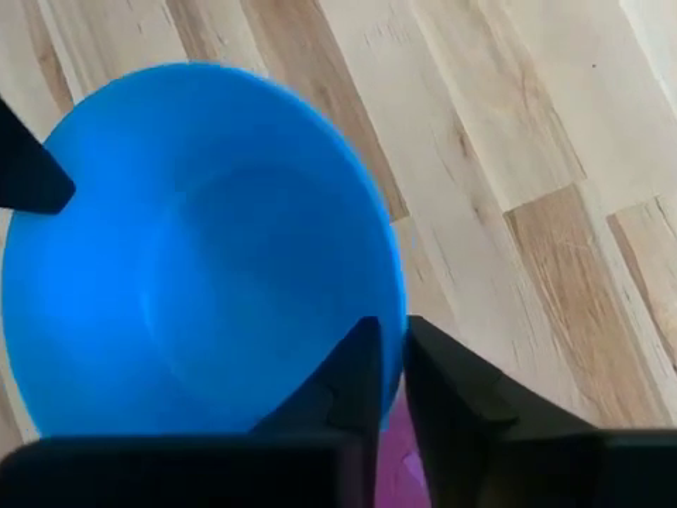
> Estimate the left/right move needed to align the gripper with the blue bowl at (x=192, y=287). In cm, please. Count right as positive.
-6.3
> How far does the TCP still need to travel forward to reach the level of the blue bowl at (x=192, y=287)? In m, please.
0.038
